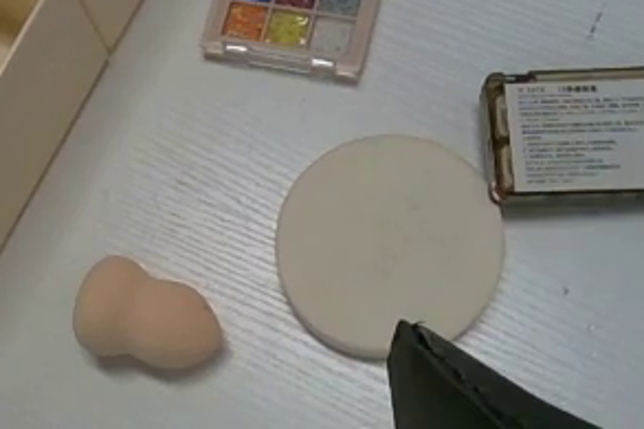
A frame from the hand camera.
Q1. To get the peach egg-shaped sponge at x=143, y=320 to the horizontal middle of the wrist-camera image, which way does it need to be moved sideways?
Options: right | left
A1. right

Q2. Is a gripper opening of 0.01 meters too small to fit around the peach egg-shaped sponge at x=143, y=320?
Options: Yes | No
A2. Yes

